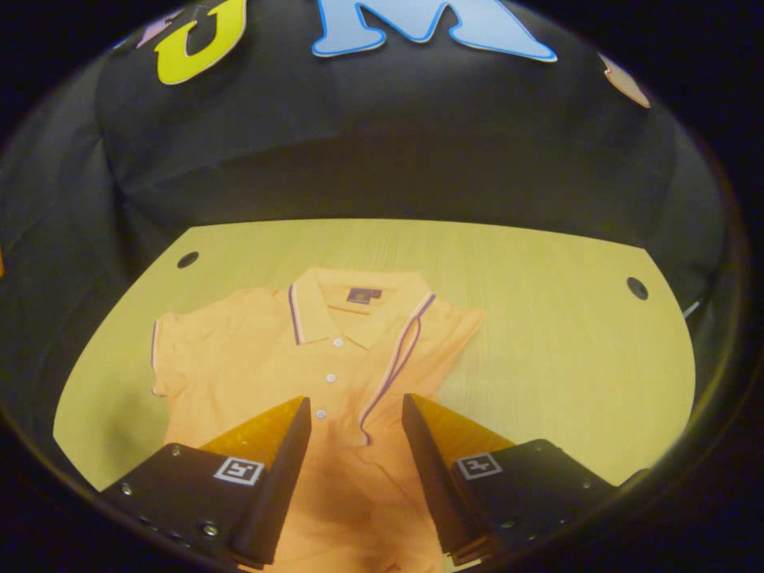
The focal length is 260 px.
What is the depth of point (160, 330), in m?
0.295
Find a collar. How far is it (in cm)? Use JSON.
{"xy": [403, 284], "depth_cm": 33.3}
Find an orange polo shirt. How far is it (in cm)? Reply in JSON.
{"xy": [349, 340], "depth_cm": 27.5}
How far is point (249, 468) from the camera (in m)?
0.062
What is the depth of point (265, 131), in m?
0.361
